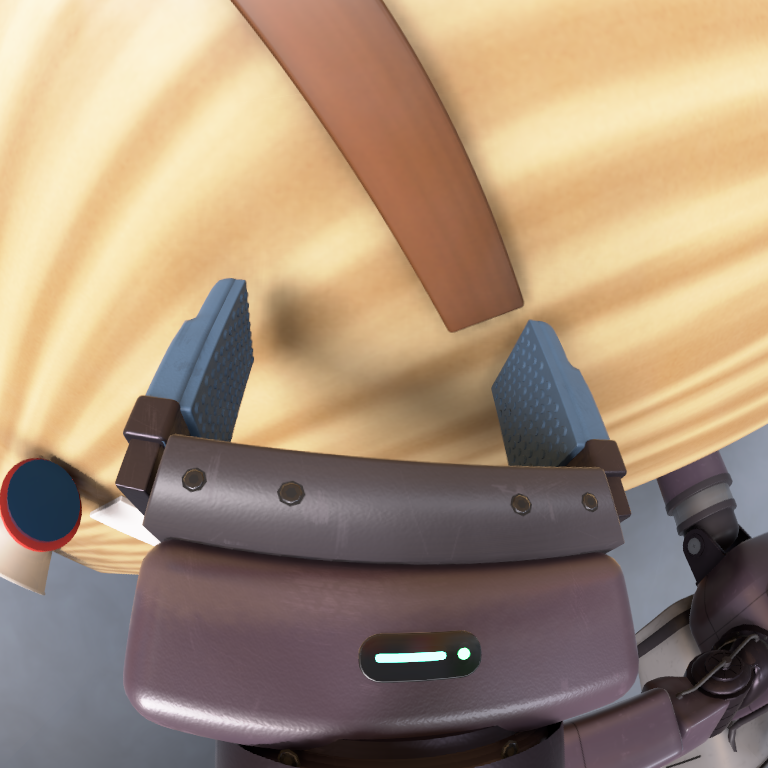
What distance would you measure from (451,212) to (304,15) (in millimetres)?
68

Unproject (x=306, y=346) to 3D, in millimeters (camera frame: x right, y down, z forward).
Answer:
(-33, -16, 158)

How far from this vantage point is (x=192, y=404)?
77 mm

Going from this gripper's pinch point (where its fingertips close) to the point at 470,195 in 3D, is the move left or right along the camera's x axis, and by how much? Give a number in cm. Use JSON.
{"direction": "right", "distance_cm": 2.4}

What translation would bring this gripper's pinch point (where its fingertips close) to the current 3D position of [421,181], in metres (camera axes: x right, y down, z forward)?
(0.010, -0.039, -0.039)

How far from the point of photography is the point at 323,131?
0.299 feet

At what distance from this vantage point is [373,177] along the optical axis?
0.297ft

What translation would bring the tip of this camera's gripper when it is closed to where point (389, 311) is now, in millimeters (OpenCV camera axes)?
(2, -12, 13)

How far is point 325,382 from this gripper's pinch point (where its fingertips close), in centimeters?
5.5

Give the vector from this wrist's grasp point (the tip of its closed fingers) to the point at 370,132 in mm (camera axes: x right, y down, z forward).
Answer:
(-4, -48, -50)

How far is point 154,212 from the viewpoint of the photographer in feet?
0.347

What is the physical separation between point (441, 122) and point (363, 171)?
0.025 metres

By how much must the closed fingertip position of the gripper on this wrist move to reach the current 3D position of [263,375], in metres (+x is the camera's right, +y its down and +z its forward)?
(-0.057, 0.012, 0.041)

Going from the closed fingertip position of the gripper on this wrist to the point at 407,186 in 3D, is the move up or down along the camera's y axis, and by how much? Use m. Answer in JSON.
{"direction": "up", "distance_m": 0.038}

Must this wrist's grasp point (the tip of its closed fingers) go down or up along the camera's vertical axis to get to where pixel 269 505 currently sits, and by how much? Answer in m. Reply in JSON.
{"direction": "down", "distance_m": 0.036}

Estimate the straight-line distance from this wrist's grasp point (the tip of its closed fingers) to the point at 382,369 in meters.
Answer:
0.039

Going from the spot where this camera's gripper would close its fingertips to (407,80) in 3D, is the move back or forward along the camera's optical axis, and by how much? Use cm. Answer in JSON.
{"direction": "back", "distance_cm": 6.1}

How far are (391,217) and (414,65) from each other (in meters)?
0.044

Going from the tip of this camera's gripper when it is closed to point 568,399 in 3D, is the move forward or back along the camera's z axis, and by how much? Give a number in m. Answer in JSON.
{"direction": "back", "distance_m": 0.031}

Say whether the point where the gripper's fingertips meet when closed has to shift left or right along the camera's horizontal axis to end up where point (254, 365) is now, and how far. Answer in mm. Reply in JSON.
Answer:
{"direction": "left", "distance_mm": 60}
